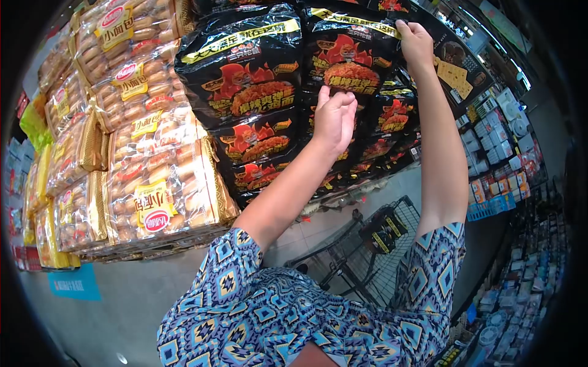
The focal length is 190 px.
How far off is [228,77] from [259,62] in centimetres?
5.1

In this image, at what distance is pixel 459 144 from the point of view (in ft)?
0.677

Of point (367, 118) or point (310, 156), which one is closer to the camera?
point (310, 156)

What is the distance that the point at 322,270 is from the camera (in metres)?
1.501

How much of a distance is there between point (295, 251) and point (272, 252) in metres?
0.185

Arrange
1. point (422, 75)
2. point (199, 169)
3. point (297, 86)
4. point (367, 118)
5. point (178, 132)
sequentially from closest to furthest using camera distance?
point (422, 75) < point (297, 86) < point (199, 169) < point (178, 132) < point (367, 118)

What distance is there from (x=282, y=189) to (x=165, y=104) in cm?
40.3

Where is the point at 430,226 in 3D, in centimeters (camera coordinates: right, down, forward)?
(21.6, 6.8, 22.9)

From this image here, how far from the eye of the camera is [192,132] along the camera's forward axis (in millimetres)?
449

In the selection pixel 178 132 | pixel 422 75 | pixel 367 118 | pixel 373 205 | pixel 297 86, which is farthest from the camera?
pixel 373 205

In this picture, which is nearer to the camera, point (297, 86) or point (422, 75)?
point (422, 75)

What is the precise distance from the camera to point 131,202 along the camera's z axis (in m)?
0.307

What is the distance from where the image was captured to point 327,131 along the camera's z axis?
29.0cm

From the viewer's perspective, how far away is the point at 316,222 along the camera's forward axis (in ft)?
5.285

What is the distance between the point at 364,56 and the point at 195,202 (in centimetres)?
43.9

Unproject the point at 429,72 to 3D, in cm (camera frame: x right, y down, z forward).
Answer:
(23.0, -18.5, 21.0)

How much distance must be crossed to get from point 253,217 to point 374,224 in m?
0.921

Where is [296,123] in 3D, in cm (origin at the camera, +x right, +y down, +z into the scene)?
(1.1, -13.6, 41.9)

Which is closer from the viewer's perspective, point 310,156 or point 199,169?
point 310,156

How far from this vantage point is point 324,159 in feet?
1.033

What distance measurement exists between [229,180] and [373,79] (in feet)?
1.437

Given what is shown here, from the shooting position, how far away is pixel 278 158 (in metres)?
0.470

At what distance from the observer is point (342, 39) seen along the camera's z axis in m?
0.253
